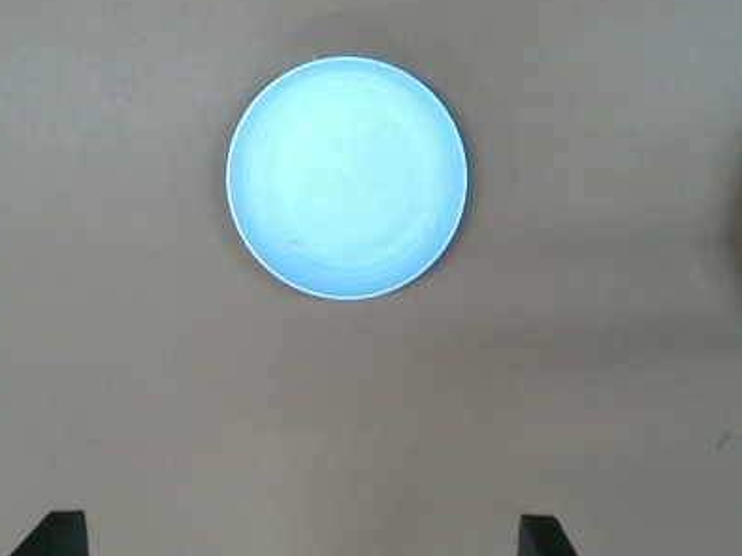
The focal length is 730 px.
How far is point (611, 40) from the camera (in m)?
0.601
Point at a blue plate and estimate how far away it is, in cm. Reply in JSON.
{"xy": [347, 178], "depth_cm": 62.3}
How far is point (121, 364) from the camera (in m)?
0.666
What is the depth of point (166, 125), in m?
0.624
